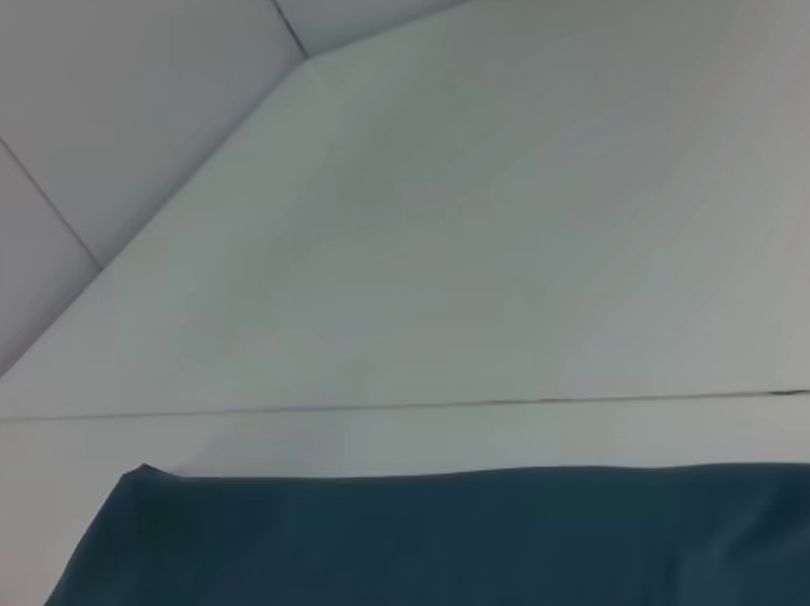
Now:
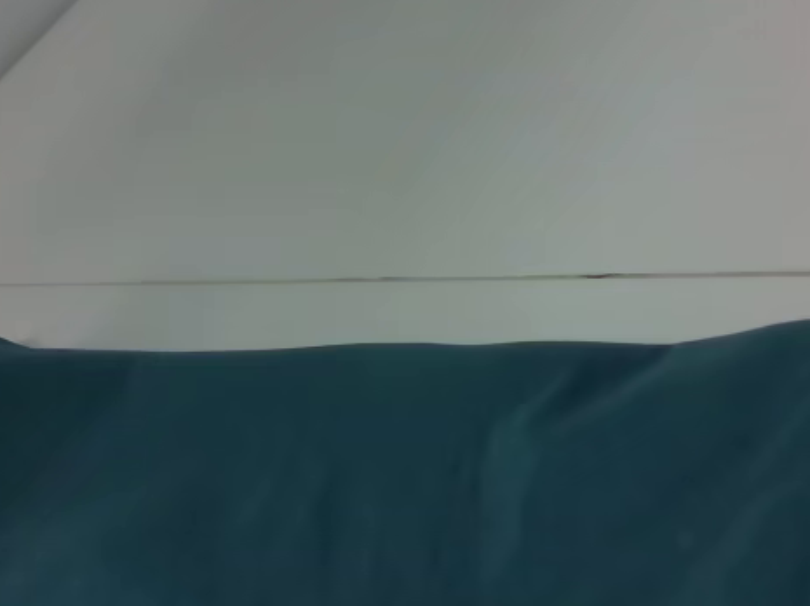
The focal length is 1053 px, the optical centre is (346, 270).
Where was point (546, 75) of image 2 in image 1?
[707, 188]
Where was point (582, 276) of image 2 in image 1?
[771, 392]
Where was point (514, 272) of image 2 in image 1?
[693, 389]
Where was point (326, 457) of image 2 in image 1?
[498, 589]
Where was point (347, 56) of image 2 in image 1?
[492, 180]
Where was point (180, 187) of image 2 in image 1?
[327, 313]
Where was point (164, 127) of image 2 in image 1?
[309, 257]
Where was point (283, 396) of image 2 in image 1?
[445, 523]
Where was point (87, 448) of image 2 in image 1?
[242, 578]
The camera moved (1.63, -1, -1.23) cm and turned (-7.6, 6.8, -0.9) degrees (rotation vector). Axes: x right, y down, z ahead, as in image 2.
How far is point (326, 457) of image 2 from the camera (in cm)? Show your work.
Same point in image 1: (498, 589)
Lens distortion: small
Without the rotation = (498, 589) rotated by (7.6, -6.8, 0.9) degrees = (365, 440)
Disparity in x = 365 - 326 = 39 px
Pixels from centre = 365 - 346 = 19 px
Depth = (focal length × move right - pixels from centre × move ahead) / disparity = (1053 × 1.63 - 19 × (-1.23)) / 39 = (1716.39 - (-23.37)) / 39 = 1739.76 / 39 = 44.6 cm
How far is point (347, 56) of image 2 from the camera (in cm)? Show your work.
Same point in image 1: (492, 180)
Lens distortion: small
Without the rotation = (492, 180) rotated by (7.6, -6.8, 0.9) degrees = (370, 40)
Disparity in x = 370 - 347 = 23 px
Pixels from centre = 370 - 346 = 24 px
Depth = (focal length × move right - pixels from centre × move ahead) / disparity = (1053 × 1.63 - 24 × (-1.23)) / 23 = (1716.39 - (-29.52)) / 23 = 1745.91 / 23 = 75.9 cm
